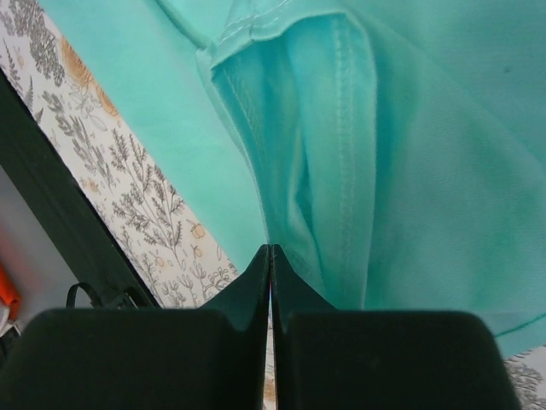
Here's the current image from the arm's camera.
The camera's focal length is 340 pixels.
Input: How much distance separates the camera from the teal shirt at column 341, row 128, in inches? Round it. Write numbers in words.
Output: six inches
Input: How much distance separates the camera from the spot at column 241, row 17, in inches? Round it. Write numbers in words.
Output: six inches
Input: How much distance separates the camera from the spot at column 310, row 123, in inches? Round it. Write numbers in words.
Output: six inches
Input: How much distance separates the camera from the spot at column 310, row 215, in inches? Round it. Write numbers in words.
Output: six inches
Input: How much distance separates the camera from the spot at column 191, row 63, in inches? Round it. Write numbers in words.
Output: seven inches
